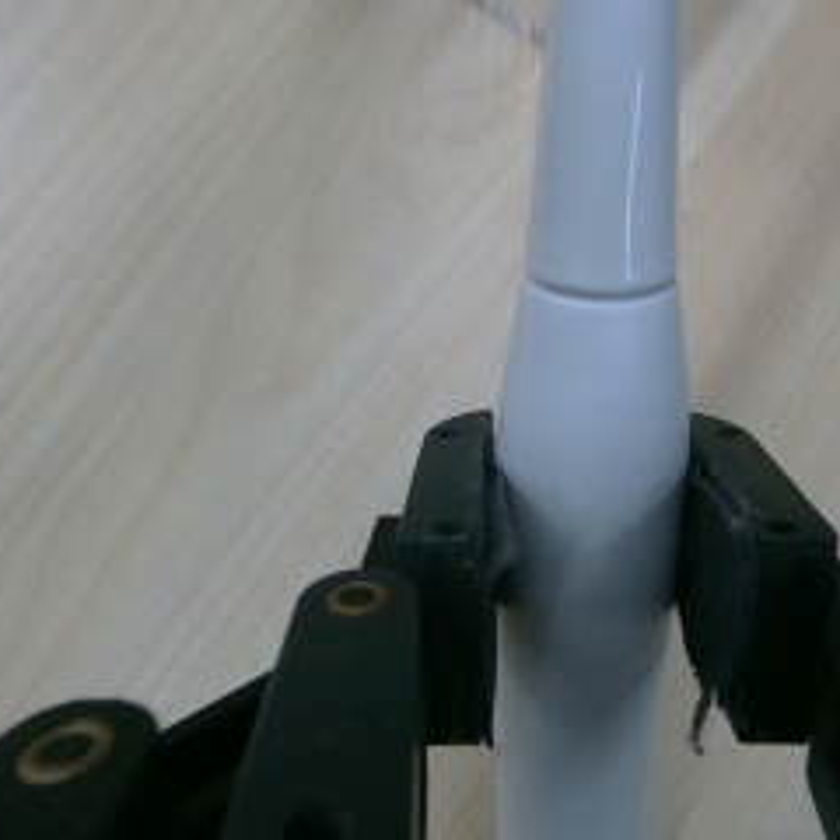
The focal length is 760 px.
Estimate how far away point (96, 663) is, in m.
0.178
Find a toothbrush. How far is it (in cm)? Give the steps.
Position in the image: (589, 435)
Edge pixels: (498, 419), (687, 419)
Span in the image = 687 - 498 = 189 px
True span ≈ 2.2 cm
Distance = focal length · true span / span in the image = 760 · 2.2 / 189 = 8.8 cm
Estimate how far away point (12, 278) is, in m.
0.196
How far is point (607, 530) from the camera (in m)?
0.089
